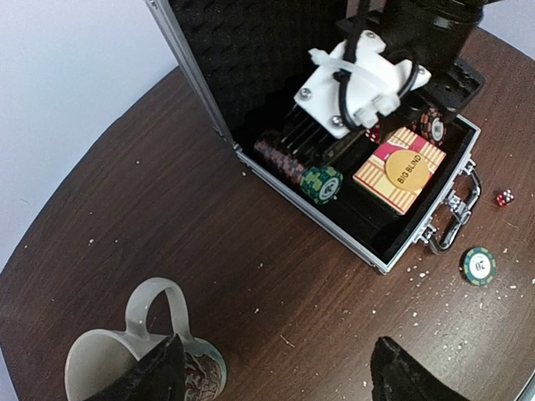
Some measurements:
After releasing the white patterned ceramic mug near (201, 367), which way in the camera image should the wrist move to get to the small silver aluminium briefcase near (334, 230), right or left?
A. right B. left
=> A. right
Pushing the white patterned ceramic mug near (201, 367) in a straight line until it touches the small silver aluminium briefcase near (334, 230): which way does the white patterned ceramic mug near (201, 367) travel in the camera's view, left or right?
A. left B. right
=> B. right
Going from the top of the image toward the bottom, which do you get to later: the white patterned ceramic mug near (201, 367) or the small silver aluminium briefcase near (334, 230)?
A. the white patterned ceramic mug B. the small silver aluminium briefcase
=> A. the white patterned ceramic mug
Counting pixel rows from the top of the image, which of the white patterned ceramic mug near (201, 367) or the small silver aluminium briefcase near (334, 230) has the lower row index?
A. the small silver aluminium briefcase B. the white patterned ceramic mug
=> A. the small silver aluminium briefcase
